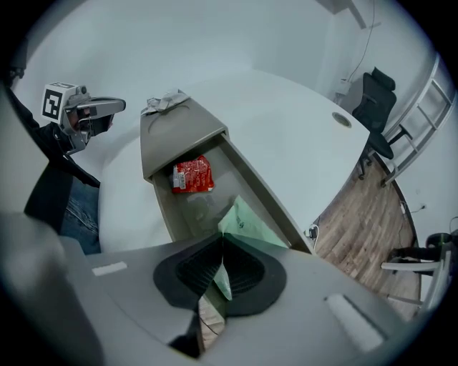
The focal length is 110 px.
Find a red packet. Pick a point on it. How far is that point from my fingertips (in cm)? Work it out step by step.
Where the fingertips would meet: at (219, 230), depth ≈ 10.7 cm
Red packet: at (191, 176), depth ≈ 15.3 cm
Ahead = object depth - fingertip depth = 15.3 - 10.7 = 4.6 cm
Right of the fingertips ≈ -4.3 cm
Down from the fingertips ≈ -5.8 cm
Distance = √(ahead² + right² + down²) = √(4.6² + (-4.3)² + (-5.8)²) = 8.6 cm
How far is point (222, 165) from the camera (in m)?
0.169
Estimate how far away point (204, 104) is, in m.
0.293
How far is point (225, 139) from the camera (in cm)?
13.0
